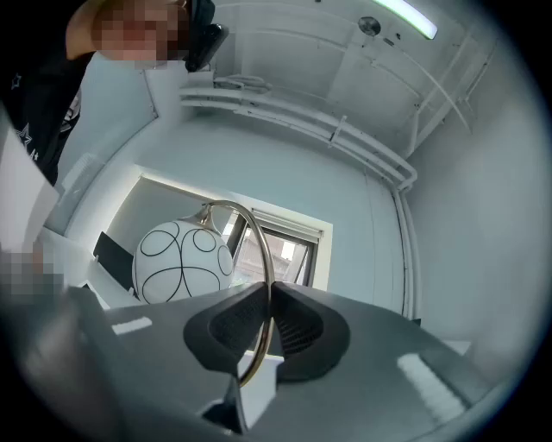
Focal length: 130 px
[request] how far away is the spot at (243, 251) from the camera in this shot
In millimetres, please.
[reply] 1129 millimeters.
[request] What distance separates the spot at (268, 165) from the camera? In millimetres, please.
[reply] 1203 millimeters.
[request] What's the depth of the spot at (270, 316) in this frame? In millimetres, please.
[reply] 94 millimeters.
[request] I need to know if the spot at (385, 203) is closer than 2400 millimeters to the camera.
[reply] Yes.
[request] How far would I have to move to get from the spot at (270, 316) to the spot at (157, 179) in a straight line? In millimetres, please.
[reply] 1619 millimeters.
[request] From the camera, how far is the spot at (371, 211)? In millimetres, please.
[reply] 1237 millimeters.
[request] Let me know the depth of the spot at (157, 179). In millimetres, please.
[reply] 1043 millimeters.
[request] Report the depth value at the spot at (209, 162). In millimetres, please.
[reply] 1093 millimeters.
